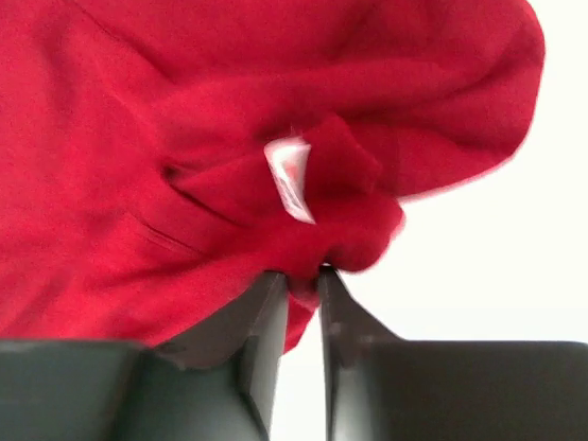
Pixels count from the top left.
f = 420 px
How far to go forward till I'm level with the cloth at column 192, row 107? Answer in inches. approx. 1.9 in
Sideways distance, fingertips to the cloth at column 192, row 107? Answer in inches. left by 1.6 in
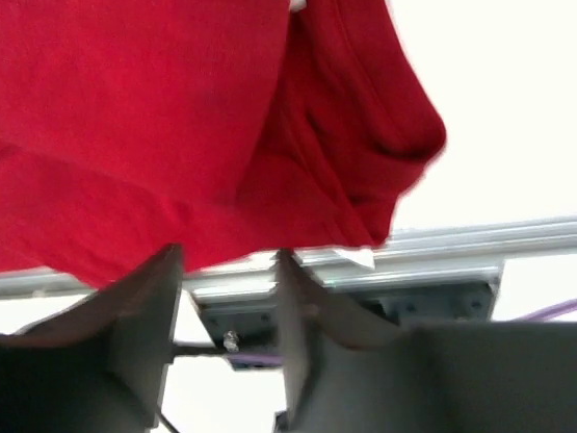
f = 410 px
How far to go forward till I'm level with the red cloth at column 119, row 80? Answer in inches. approx. 2.7 in
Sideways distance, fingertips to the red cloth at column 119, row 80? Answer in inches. left by 1.8 in
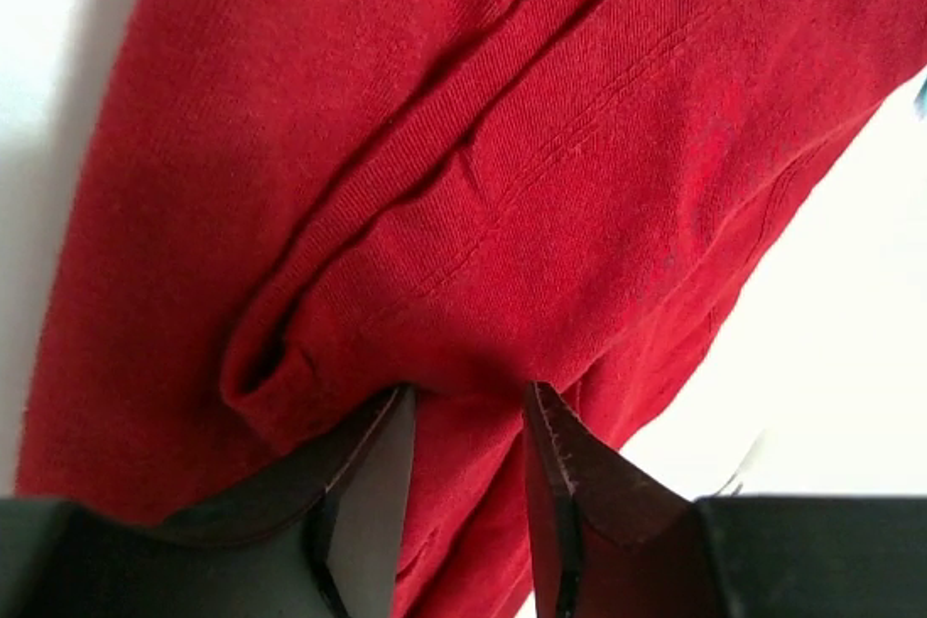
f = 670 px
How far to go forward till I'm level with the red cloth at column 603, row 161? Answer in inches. approx. 1.5 in
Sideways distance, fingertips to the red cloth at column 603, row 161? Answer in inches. right by 1.2 in
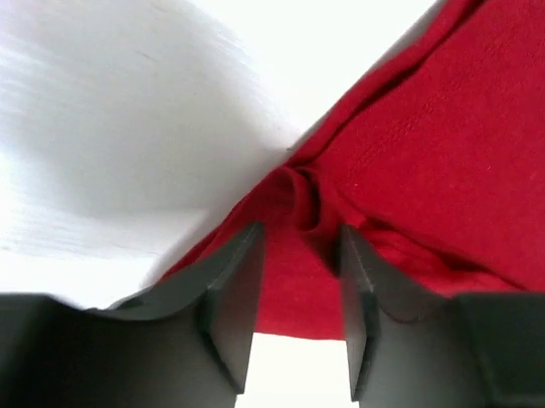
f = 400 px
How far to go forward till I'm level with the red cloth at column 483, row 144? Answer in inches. approx. 1.5 in
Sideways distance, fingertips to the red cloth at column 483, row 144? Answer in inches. right by 3.0 in
